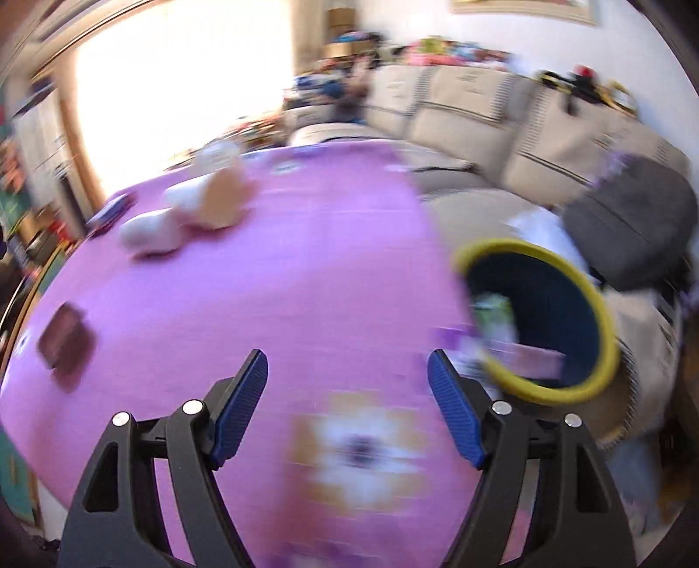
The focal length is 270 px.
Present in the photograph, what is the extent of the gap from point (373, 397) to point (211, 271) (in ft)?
0.595

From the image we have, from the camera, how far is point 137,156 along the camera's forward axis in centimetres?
188.4

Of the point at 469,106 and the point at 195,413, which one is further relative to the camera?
the point at 469,106

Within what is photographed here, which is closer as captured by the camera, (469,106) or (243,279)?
(243,279)

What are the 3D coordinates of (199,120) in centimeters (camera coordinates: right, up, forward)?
(-149.8, 167.6, 203.2)

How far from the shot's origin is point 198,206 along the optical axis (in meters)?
0.235

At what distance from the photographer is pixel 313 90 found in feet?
5.943

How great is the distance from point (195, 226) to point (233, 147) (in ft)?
0.409

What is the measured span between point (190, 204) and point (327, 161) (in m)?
0.244

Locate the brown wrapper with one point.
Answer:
(66,345)

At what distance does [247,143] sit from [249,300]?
255.6 centimetres

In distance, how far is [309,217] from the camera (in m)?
0.281

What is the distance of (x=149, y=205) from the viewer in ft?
1.238

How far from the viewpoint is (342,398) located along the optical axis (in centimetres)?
14.3

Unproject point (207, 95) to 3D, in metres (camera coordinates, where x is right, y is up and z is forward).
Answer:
(-1.383, 1.882, 1.893)

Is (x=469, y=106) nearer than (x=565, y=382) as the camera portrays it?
No

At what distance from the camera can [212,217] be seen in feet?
0.838

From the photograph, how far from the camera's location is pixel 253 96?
213.5 cm
